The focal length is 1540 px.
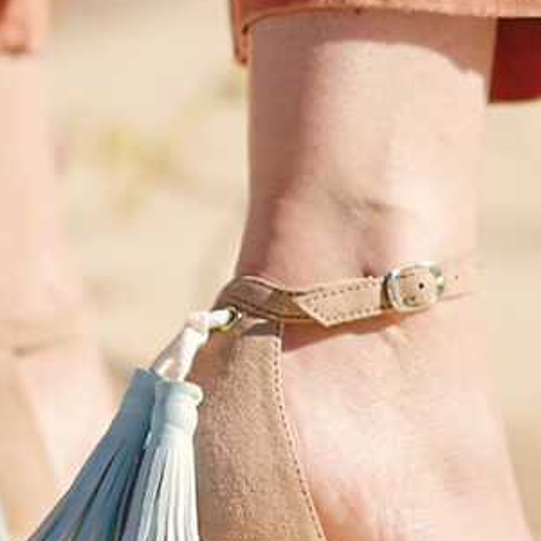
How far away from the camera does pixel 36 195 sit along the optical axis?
3.32 ft

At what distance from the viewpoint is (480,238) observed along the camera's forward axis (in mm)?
3607

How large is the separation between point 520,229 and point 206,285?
4.67ft

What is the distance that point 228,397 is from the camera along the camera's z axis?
2.41 ft

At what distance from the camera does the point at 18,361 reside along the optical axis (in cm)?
98

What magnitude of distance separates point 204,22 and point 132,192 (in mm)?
5511

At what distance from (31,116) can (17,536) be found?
0.27 m

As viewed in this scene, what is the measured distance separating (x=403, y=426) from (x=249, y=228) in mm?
124

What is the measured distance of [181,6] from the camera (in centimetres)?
860

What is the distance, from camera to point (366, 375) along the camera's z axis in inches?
29.8

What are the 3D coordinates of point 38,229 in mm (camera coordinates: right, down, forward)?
(-153, -27, 1013)

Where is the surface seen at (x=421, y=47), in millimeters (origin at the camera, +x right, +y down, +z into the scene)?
(73, -108, 740)

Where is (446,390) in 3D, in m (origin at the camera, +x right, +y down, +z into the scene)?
(0.09, 0.06, 0.78)

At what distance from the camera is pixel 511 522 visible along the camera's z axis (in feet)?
2.63

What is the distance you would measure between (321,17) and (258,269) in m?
0.13

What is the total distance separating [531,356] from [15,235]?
1.45m

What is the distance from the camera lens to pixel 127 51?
7.10 m

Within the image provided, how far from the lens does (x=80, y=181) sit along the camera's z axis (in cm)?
482
